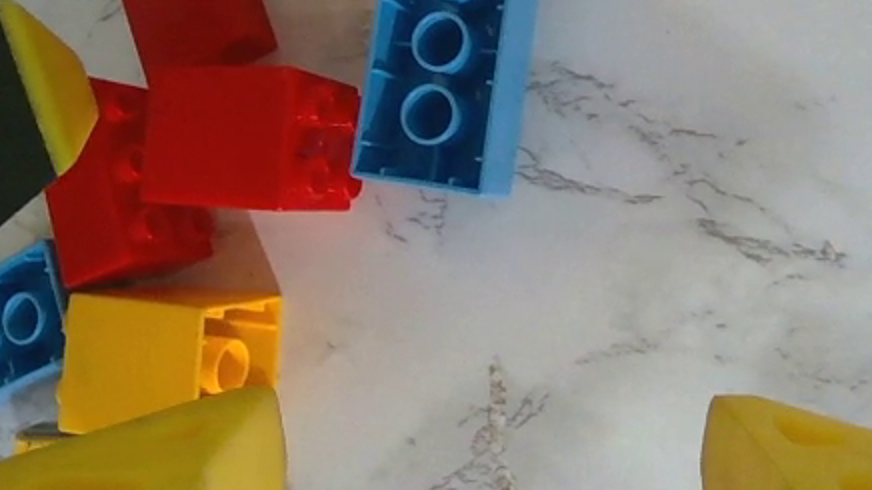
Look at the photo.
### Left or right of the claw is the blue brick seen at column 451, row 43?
left

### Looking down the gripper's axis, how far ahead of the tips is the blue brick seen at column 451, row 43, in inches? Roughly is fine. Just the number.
4

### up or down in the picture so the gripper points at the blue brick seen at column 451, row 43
up

